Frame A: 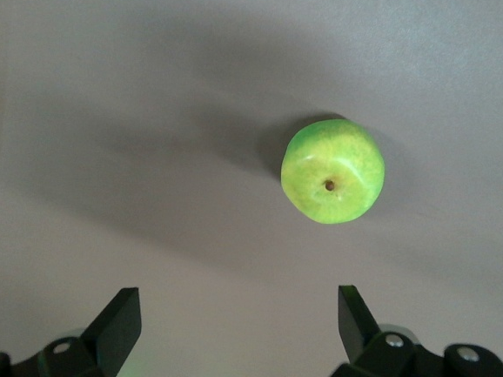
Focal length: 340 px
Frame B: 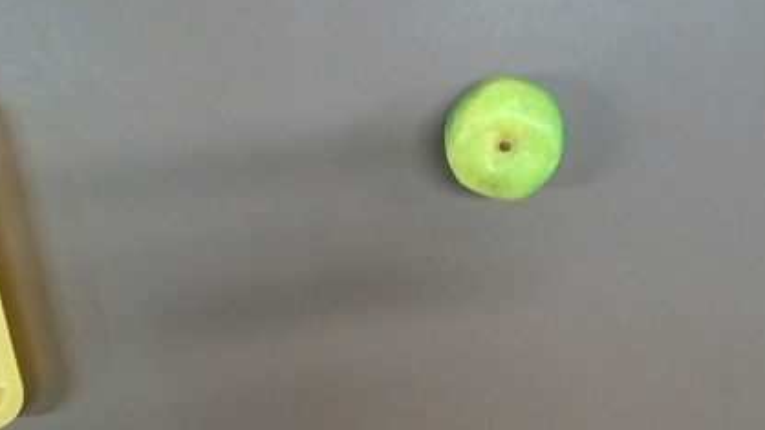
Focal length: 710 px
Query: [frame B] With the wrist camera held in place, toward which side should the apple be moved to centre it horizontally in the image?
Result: left
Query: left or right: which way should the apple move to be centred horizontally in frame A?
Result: left
